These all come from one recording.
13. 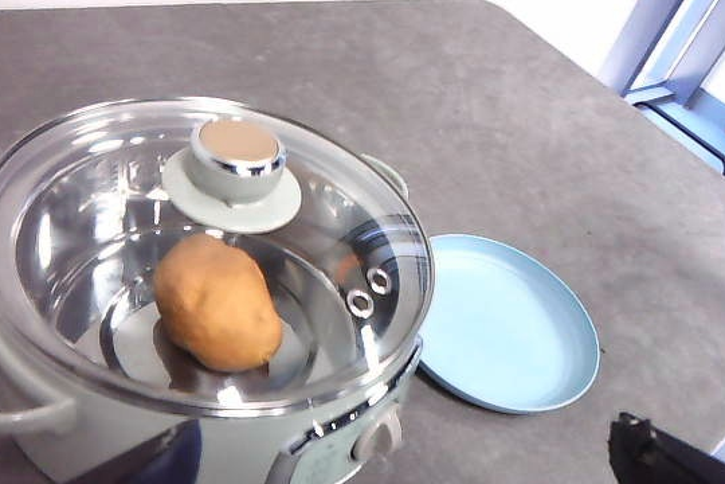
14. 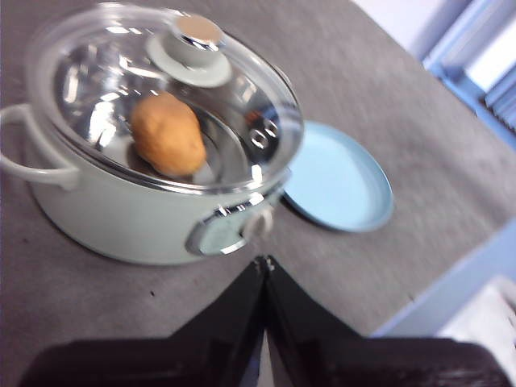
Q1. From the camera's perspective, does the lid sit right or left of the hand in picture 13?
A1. left

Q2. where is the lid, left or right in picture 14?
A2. left

